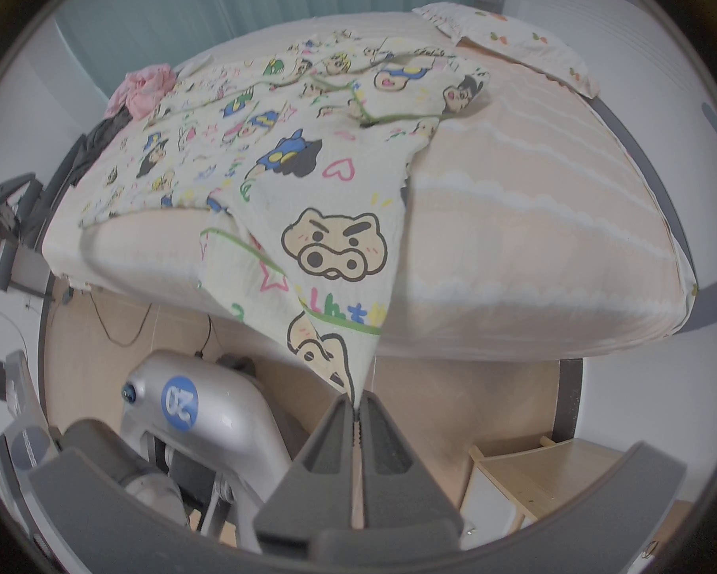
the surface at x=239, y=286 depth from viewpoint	3.8 inches.
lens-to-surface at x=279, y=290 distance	3.8 inches.
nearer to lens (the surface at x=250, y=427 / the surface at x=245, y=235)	The surface at x=245, y=235.
